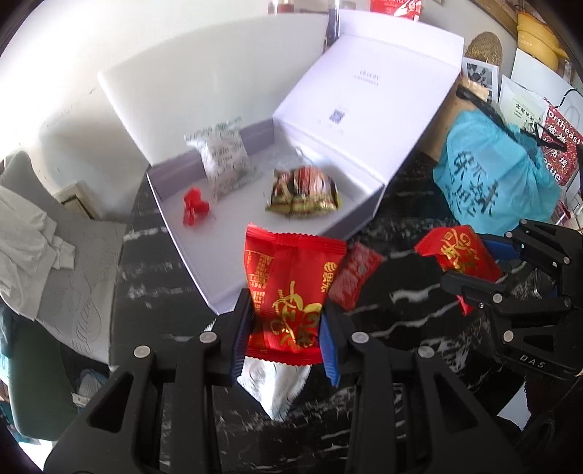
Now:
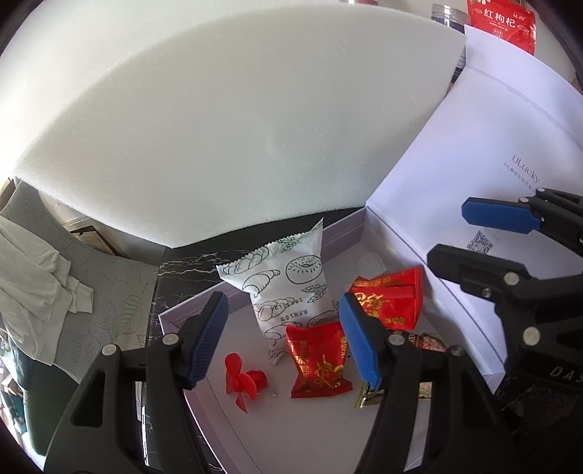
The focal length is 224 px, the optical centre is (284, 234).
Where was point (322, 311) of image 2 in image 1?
[241, 158]
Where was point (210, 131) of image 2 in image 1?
[186, 76]
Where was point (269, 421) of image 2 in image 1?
[210, 238]
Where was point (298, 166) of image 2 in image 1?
[231, 97]
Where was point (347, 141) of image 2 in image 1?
[258, 82]
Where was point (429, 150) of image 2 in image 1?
[308, 81]
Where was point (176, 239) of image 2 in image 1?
[157, 152]
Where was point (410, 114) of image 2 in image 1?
[297, 65]
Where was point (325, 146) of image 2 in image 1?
[245, 85]
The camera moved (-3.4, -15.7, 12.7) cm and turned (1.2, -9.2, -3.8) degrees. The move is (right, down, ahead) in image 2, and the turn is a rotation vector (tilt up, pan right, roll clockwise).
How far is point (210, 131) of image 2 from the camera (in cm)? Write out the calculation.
In image 1: (186, 76)
Lens distortion: too large to triangulate
Depth by eye ≈ 13.5 cm
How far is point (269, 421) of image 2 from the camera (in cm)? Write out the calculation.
In image 1: (210, 238)
Lens distortion: too large to triangulate
Depth by eye ≈ 14.5 cm
